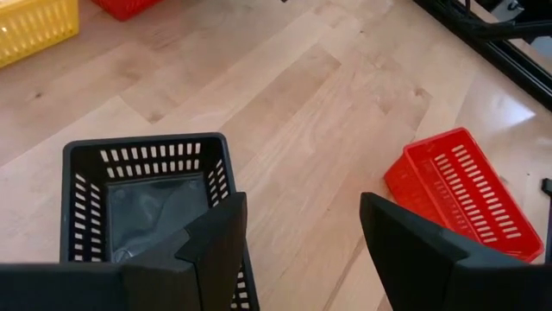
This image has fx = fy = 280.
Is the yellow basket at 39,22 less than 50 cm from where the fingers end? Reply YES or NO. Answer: YES
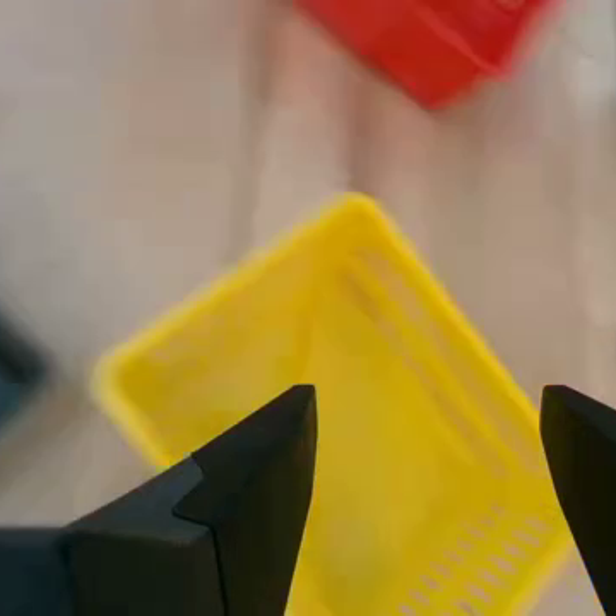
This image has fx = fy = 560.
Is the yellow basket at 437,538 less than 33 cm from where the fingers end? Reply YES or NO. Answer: YES
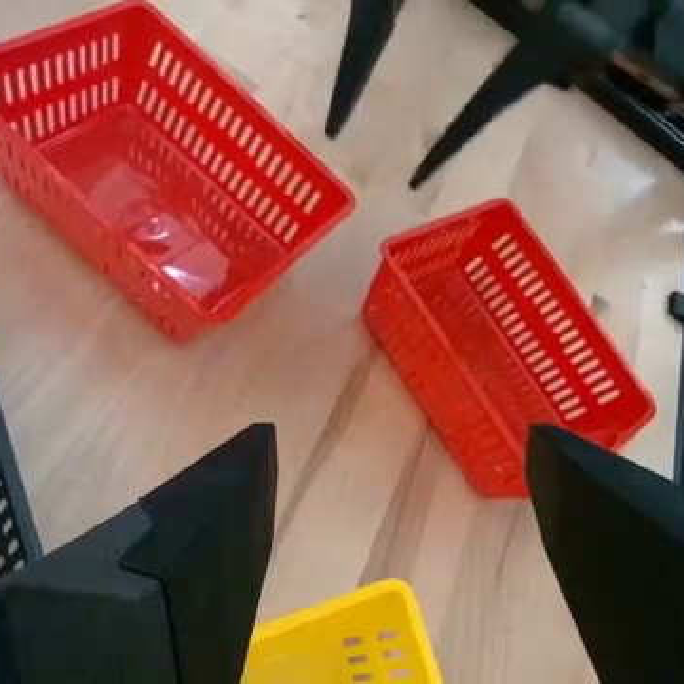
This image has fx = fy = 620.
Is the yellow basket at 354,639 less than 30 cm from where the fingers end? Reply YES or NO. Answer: YES
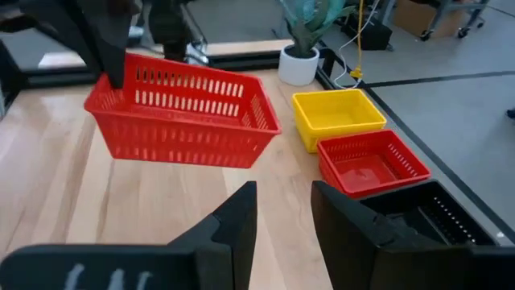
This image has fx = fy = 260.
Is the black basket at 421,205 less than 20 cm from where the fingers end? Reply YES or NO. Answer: NO
